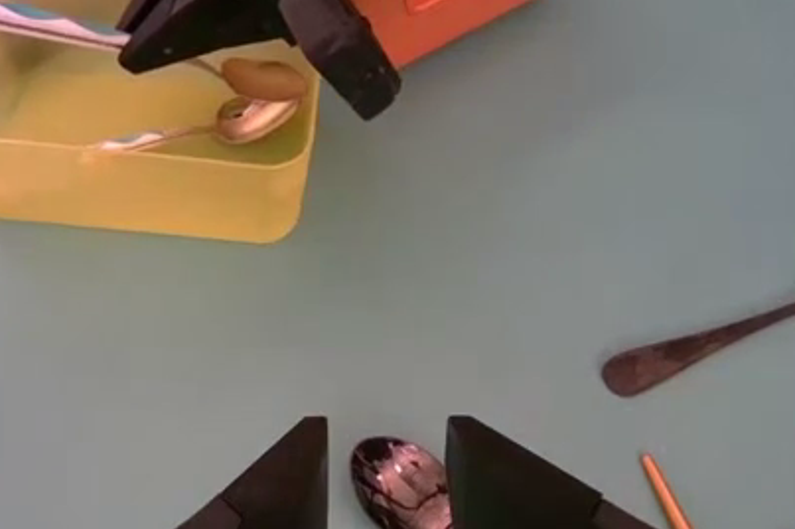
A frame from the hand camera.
If you rotated the image a half turn, which side of the black spoon at column 766, row 324 would the silver spoon at column 403, row 492 be on, right or left?
Answer: right
If a scanner bar swept this photo starting at its right side, which would it pass over later, the silver spoon at column 403, row 492 or the black spoon at column 766, row 324?
Answer: the silver spoon
Trimming the image from the bottom edge upward, which of the black spoon at column 766, row 324 or the silver spoon at column 403, row 492 stays visible longer?
Answer: the black spoon
